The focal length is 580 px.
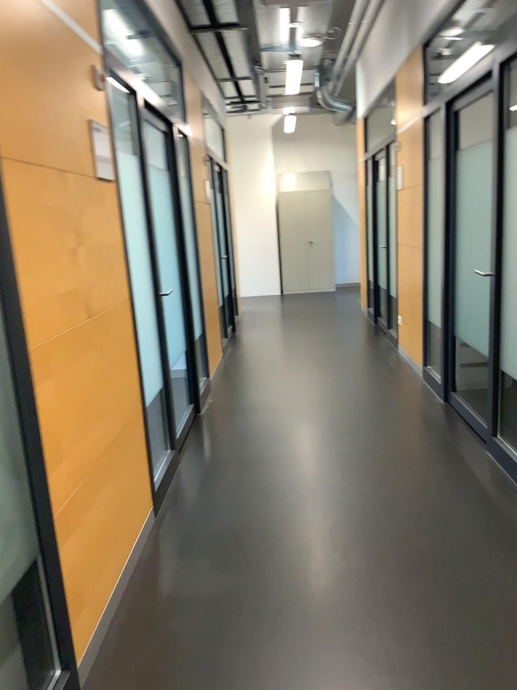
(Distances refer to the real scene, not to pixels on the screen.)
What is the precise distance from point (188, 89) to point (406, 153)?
1.86m

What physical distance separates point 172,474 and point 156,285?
109 cm

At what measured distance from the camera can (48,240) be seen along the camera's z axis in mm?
1735

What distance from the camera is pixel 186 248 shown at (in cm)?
420

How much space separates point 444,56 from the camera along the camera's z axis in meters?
3.79

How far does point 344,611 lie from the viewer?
2043 mm

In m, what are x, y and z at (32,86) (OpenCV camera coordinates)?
(-0.67, -0.75, 1.69)

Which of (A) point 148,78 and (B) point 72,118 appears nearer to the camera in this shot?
(B) point 72,118

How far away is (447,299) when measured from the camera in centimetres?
448

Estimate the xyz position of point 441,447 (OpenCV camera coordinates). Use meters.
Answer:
(1.08, 0.62, 3.41)

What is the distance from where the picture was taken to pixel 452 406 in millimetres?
4059

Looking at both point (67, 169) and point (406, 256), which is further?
point (406, 256)

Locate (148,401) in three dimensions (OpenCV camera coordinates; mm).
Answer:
(-542, 285, 2799)

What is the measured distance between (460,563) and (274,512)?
2.89ft

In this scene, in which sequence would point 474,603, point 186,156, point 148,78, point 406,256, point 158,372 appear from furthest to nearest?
point 406,256, point 186,156, point 148,78, point 158,372, point 474,603

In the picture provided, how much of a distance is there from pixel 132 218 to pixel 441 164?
8.31ft

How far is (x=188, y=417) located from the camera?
4098 millimetres

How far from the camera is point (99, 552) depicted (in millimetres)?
2043

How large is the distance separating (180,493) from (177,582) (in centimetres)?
79

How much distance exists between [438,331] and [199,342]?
1898 mm

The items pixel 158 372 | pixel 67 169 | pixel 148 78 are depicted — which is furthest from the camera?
pixel 148 78

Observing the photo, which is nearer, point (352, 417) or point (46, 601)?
point (46, 601)

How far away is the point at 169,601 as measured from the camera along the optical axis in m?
2.17
